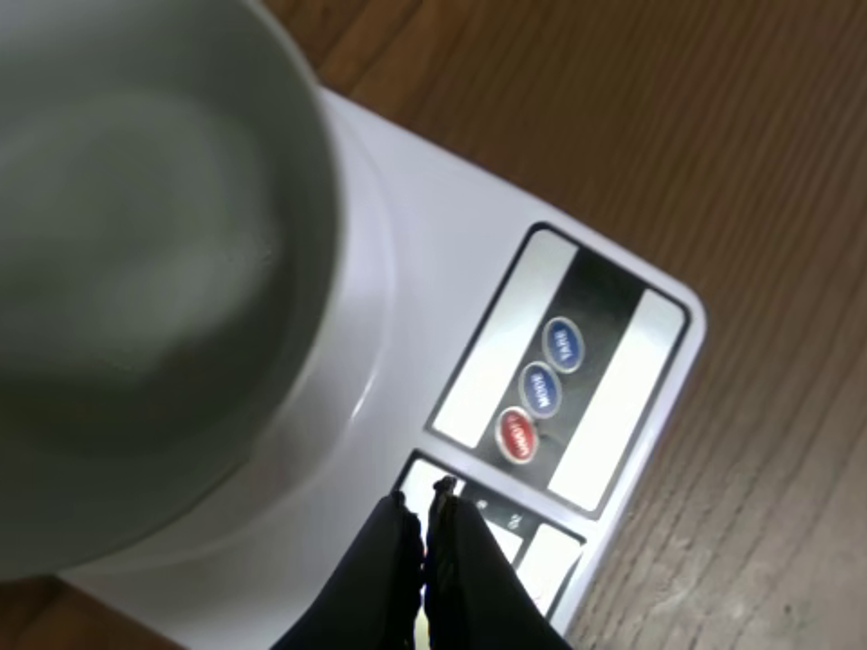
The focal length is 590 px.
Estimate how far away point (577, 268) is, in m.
0.170
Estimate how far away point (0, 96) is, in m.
0.135
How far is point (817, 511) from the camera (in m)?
0.182
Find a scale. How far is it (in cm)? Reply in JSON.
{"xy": [513, 336], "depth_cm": 16.6}
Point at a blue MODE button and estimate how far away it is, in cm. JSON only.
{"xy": [560, 333], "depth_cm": 16.7}
